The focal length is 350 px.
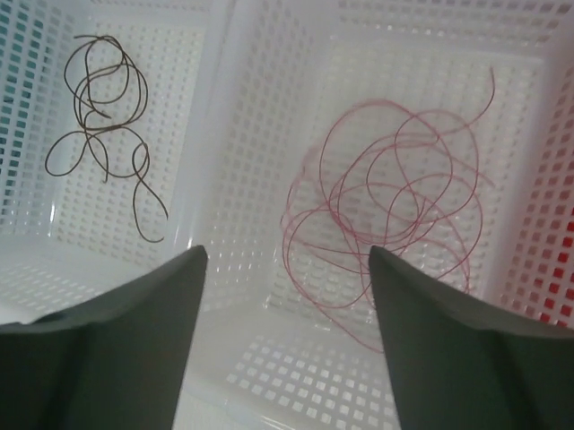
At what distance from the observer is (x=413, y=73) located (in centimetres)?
30.6

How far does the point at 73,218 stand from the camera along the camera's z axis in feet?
1.300

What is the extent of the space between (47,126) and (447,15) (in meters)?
0.415

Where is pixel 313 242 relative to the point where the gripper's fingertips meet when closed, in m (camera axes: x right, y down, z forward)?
(0.025, 0.003, 0.177)

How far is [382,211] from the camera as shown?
0.311 m

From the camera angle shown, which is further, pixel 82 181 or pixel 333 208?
pixel 82 181

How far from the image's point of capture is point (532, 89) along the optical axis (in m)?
0.282

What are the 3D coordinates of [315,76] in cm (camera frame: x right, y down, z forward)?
(2.6, -13.4, 32.7)

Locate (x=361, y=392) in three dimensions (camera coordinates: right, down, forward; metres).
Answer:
(0.056, 0.131, 0.263)

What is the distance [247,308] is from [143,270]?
0.426ft

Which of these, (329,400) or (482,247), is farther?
(482,247)

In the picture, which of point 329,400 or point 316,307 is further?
point 316,307

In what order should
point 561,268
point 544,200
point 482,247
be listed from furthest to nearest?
point 482,247 → point 544,200 → point 561,268

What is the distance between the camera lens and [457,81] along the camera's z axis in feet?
0.974

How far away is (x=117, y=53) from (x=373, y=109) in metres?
0.287

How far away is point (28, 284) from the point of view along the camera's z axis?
12.92 inches

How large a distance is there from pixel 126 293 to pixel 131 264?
0.312m

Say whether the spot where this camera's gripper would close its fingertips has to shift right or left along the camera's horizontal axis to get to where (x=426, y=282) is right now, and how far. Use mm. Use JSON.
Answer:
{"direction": "right", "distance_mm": 42}

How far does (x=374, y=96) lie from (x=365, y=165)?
0.063 meters

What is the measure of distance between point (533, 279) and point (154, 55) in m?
0.405

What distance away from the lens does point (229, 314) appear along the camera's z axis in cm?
29.9

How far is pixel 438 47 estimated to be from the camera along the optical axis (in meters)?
0.300

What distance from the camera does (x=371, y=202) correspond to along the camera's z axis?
1.029 ft

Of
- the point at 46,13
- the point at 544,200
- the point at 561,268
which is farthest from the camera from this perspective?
the point at 46,13

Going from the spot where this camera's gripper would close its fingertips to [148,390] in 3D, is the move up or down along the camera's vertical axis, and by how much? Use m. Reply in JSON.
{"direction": "down", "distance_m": 0.028}

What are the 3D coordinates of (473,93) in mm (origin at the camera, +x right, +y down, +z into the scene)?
(157, -107, 294)

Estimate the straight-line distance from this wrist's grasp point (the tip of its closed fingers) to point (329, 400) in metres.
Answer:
0.156
